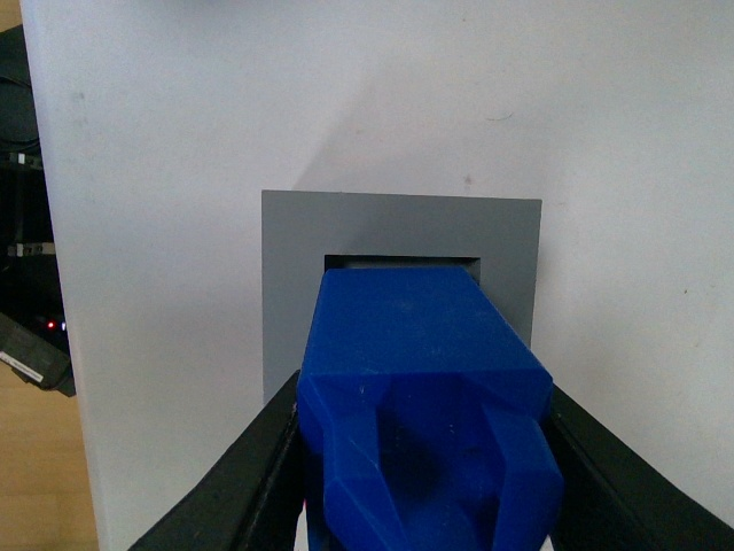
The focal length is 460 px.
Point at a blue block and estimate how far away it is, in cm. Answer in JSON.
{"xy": [424, 396], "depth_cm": 7.5}
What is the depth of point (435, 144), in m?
0.226
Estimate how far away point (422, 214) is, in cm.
14.5
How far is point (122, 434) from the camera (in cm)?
22.8
